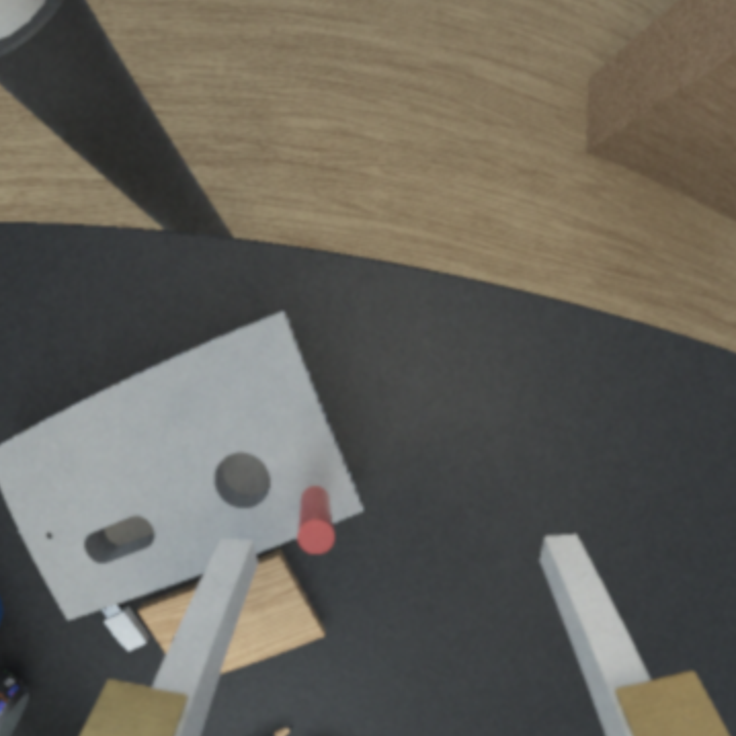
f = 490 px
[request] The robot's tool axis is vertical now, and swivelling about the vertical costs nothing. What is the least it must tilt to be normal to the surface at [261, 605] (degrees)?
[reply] 0 degrees
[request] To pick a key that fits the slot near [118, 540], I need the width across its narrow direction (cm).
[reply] 1.8 centimeters
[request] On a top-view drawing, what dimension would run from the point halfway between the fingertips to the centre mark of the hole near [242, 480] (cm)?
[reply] 6.0 centimeters
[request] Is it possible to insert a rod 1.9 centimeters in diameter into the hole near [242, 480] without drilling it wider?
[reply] yes
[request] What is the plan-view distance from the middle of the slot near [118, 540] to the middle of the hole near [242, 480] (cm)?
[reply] 7.5 centimeters
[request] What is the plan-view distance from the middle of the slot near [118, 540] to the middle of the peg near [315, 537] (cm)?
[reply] 10.4 centimeters
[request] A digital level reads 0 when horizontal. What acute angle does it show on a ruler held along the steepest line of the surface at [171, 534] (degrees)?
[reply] 0 degrees
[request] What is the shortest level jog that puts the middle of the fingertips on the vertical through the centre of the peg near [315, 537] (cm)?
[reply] 2.6 centimeters
